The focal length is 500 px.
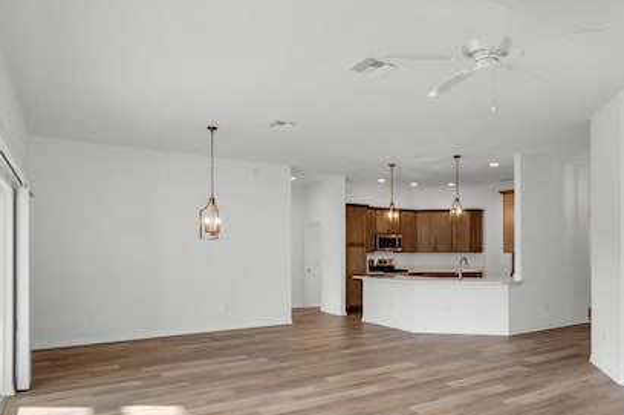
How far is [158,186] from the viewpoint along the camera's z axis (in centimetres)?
802

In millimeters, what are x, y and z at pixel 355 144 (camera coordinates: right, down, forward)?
(649, -892, 7151)

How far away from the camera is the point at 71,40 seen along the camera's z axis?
3935 millimetres

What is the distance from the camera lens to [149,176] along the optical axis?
796cm

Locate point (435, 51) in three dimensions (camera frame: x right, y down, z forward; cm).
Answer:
(93, -116, 369)

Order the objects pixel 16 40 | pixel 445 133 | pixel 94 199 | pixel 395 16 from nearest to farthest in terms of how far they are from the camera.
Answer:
pixel 395 16 < pixel 16 40 < pixel 445 133 < pixel 94 199

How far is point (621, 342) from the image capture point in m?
4.52

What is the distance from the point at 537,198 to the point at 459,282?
6.05ft

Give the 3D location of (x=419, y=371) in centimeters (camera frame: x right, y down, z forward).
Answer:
(119, 181, 526)

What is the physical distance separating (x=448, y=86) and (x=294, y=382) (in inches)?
132

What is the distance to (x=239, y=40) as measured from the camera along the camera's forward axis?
3.75 meters

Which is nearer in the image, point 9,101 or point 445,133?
point 9,101

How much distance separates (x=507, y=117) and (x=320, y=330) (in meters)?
4.62

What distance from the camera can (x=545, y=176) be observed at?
301 inches

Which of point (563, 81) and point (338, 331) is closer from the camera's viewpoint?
point (563, 81)

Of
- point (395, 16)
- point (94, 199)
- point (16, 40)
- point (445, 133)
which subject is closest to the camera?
point (395, 16)

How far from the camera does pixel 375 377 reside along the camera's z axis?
16.7 feet

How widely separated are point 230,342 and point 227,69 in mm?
4293

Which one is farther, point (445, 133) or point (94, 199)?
point (94, 199)

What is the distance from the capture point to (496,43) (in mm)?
2861

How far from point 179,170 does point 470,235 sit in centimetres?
667

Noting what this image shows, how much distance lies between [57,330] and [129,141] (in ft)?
9.04

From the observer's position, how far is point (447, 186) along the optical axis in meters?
11.3
